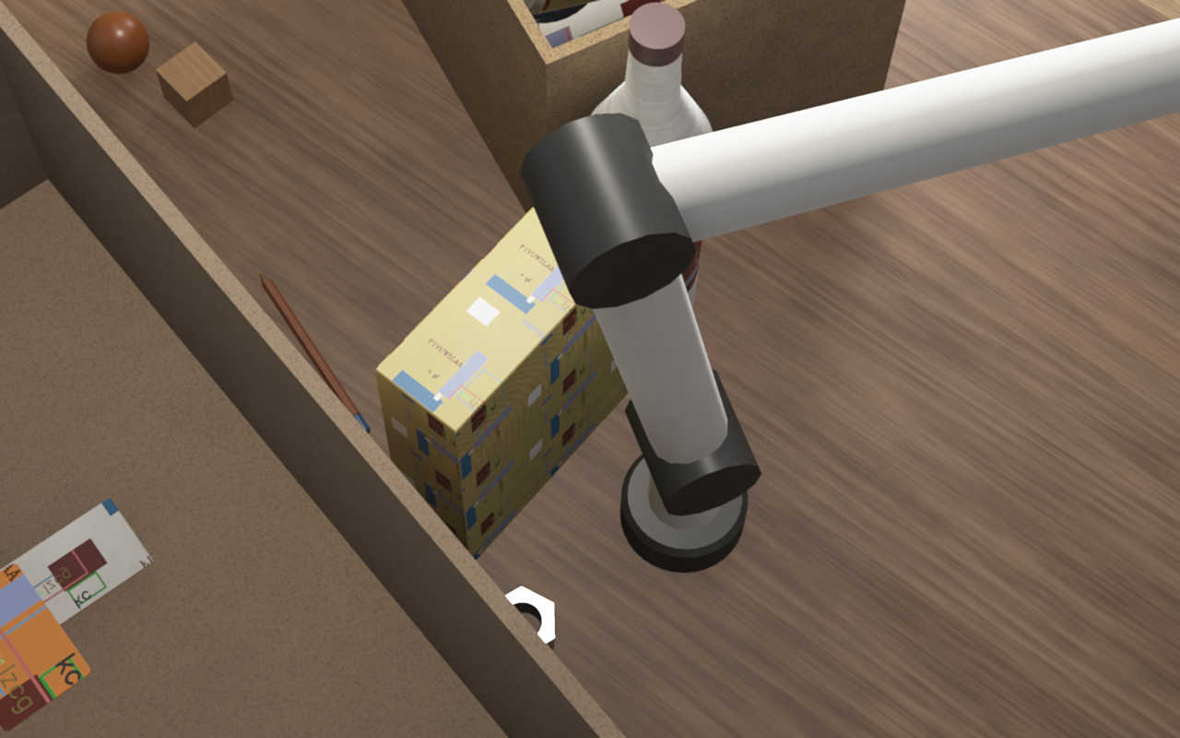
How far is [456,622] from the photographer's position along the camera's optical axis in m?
1.164

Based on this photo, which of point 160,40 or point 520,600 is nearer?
point 520,600

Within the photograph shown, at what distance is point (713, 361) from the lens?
4.494 ft

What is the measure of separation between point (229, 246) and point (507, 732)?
1.268 ft

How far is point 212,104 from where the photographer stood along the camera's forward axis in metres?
1.437

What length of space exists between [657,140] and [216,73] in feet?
1.257

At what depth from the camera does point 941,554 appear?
131.3 cm

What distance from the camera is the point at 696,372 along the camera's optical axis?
3.553 feet

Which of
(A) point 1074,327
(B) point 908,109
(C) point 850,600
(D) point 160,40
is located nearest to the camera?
(B) point 908,109

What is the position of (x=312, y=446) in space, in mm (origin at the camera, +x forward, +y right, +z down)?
(1205, -160, 45)

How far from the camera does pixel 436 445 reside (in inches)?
45.73

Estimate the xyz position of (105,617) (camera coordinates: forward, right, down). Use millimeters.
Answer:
(1285, -297, 152)

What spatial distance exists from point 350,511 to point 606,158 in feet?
1.278

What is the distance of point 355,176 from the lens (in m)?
1.427

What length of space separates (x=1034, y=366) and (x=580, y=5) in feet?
1.248

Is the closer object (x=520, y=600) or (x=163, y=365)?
(x=520, y=600)

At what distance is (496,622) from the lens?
107.2 cm
